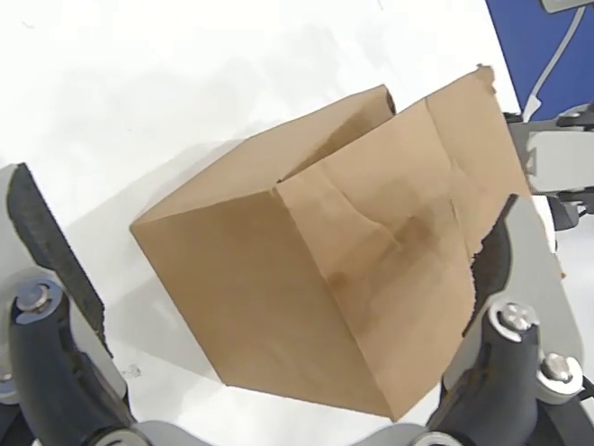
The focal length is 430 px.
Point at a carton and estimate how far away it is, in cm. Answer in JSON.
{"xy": [302, 271], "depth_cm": 11.6}
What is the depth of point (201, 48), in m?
0.210
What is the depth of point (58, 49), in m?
0.161
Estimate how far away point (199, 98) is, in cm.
20.4
